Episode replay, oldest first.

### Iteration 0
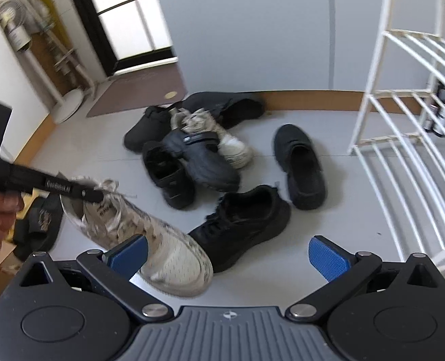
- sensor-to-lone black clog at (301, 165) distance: 60.2cm.
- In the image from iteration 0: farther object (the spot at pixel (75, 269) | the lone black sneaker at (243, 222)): The lone black sneaker at (243, 222).

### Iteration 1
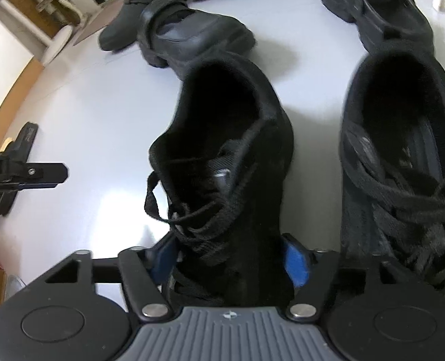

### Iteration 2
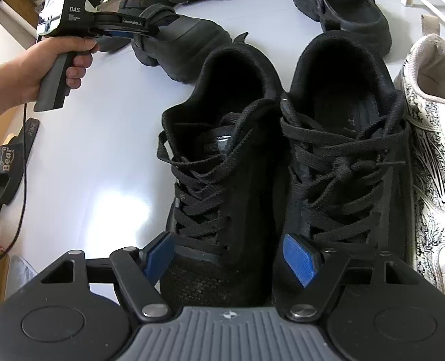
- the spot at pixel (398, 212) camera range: 14.8cm.

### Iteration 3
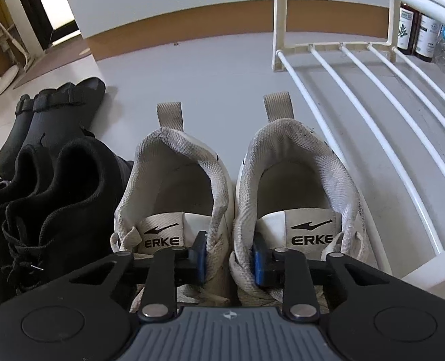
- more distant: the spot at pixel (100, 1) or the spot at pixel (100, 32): The spot at pixel (100, 32).

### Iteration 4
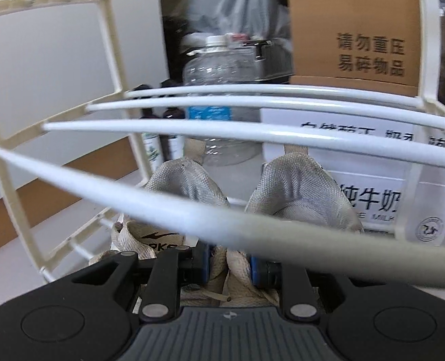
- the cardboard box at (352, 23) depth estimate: 32.3cm.
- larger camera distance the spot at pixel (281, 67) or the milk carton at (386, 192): The spot at pixel (281, 67).
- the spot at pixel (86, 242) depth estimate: 34.4cm.
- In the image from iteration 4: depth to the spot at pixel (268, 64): 54.2cm.
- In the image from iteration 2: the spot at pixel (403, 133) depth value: 11.9cm.
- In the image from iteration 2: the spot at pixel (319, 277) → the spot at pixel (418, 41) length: 21.8cm.
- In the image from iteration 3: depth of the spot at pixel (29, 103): 37.0cm.
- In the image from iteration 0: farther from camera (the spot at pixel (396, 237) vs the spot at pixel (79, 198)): The spot at pixel (396, 237).
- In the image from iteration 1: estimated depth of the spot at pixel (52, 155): 44.5cm.
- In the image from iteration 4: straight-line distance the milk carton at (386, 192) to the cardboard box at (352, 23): 29.0cm.
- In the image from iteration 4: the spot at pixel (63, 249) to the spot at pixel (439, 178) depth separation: 7.8cm.
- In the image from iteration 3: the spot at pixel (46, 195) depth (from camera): 21.2cm.
